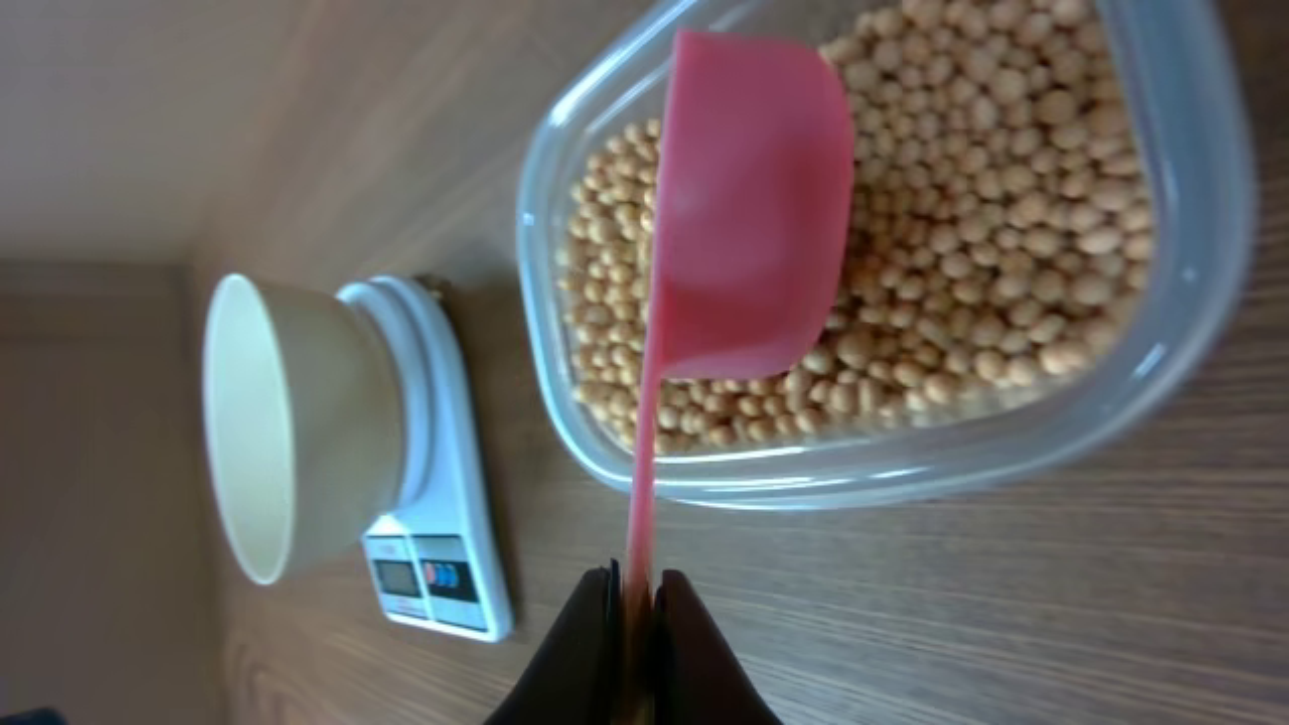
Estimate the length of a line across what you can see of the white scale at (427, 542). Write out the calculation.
Actual span ≈ 21.3 cm
Edge pixels: (380, 279), (447, 633)
Span in pixels = √((447 − 380)² + (633 − 279)²) = 360 px
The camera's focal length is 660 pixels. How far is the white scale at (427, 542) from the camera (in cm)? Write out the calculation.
Depth = focal length × actual span / span in pixels = 660 × 21.3 / 360 = 39.0 cm
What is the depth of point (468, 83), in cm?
35.5
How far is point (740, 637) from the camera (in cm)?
24.3
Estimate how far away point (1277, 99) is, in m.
0.133
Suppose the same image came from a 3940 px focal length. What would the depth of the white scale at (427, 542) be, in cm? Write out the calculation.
Depth = focal length × actual span / span in pixels = 3940 × 21.3 / 360 = 233.1 cm
